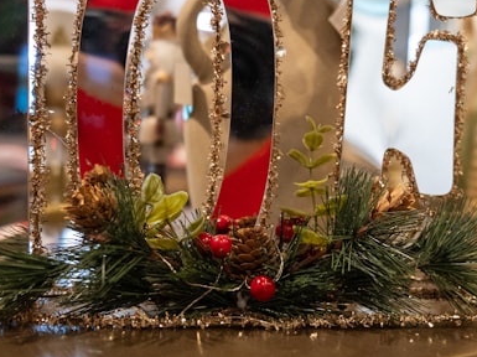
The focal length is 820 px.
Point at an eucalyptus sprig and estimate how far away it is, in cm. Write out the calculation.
Pixel: (312, 185)
Edges: (311, 244), (312, 117)
Size in the image = sqrt((312 - 311)**2 + (244 - 117)**2) = 127 px
True size ~ 5.5 cm
Depth = focal length * true size / size in the image = 820 * 5.5 / 127 = 35.5 cm
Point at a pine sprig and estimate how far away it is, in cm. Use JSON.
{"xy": [252, 259], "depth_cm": 33.5}
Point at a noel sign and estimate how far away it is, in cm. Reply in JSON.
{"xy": [133, 66], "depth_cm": 35.9}
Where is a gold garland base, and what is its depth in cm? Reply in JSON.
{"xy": [434, 314], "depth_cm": 35.7}
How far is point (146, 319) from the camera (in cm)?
32.7
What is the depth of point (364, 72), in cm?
38.9
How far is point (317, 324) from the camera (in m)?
0.34
